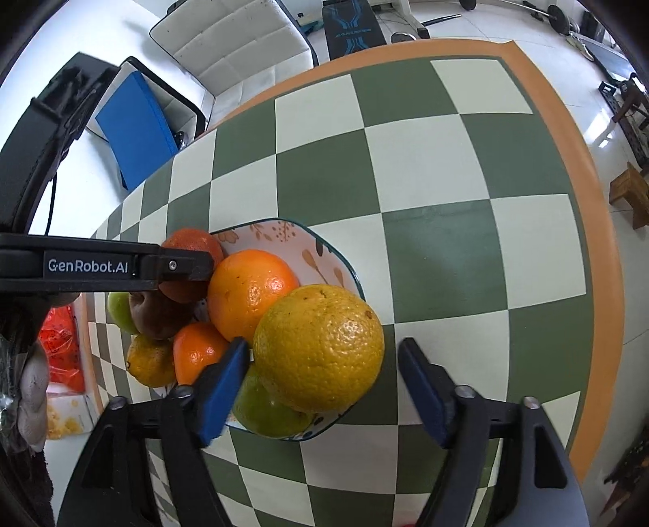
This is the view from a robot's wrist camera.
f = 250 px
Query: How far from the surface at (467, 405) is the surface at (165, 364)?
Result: about 235 millimeters
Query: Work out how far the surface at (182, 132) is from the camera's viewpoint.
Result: about 724 millimeters
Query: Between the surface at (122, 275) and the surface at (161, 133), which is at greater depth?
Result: the surface at (161, 133)
